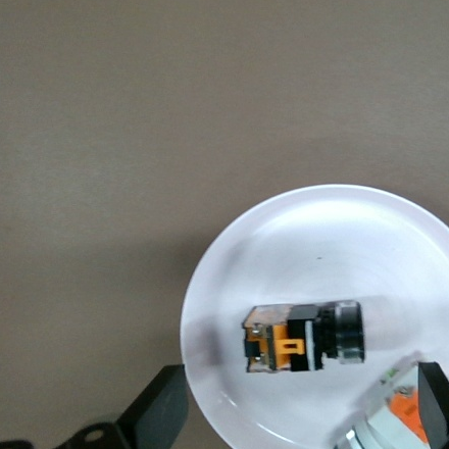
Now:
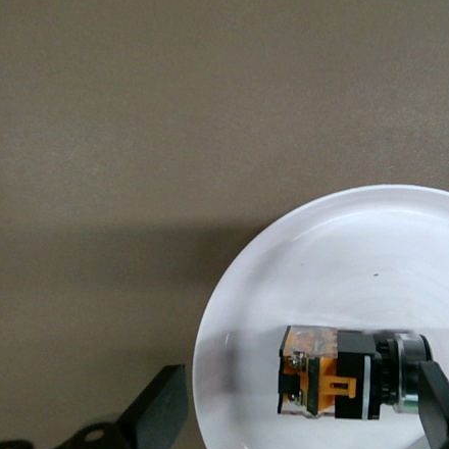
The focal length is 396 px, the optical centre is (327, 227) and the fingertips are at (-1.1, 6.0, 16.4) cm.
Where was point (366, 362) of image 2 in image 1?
[307, 325]
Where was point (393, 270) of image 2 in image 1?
[333, 253]
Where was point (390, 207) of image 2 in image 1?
[323, 203]
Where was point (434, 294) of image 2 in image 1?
[368, 268]
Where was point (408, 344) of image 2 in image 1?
[345, 310]
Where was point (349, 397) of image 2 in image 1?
[298, 354]
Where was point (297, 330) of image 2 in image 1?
[261, 308]
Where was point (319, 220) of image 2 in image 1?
[269, 219]
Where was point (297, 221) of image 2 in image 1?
[250, 222]
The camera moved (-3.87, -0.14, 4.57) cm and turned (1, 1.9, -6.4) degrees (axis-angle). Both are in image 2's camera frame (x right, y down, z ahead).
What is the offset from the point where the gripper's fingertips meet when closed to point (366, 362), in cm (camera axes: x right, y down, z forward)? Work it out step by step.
In image 1: (307, 325)
Lens distortion: small
Corrected for the turn = (307, 325) rotated by (-1, -1.9, 6.4) degrees = (282, 329)
Disparity in x = 282 − 366 = -84 px
Pixels from centre = 282 − 327 = -45 px
Depth = (focal length × move right − pixels from centre × move ahead) ÷ disparity = (396 × (-3.87) − (-45) × 4.57) ÷ (-84) = (-1532.52 − (-205.65)) ÷ (-84) = -1326.87 ÷ (-84) = 15.8 cm
Right of the camera = (x − centre x) × depth ÷ focal length = (366 − 327) × 15.8 ÷ 396 = 1.6 cm
Down from the camera = (y − centre y) × depth ÷ focal length = (362 − 227) × 15.8 ÷ 396 = 5.4 cm
Offset = (right, down, depth) − fingertips = (1.6, 5.4, 15.8) − (-1.1, 6.0, 16.4) = (2.7, -0.6, -0.6) cm
Would closing now pinch that exact spot? maybe
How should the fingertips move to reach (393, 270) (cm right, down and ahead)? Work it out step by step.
In image 1: (333, 253)
Lens distortion: small
Corrected for the turn = (333, 253) rotated by (-1, -1.9, 6.4) degrees = (317, 260)
Disparity in x = 317 − 393 = -76 px
Pixels from centre = 317 − 327 = -10 px
Depth = (focal length × move right − pixels from centre × move ahead) ÷ disparity = (396 × (-3.87) − (-10) × 4.57) ÷ (-76) = (-1532.52 − (-45.7)) ÷ (-76) = -1486.82 ÷ (-76) = 19.6 cm
Right of the camera = (x − centre x) × depth ÷ focal length = (393 − 327) × 19.6 ÷ 396 = 3.3 cm
Down from the camera = (y − centre y) × depth ÷ focal length = (270 − 227) × 19.6 ÷ 396 = 2.1 cm
Offset = (right, down, depth) − fingertips = (3.3, 2.1, 19.6) − (-1.1, 6.0, 16.4) = (4.4, -3.9, 3.2) cm
Would closing now pinch that exact spot? no
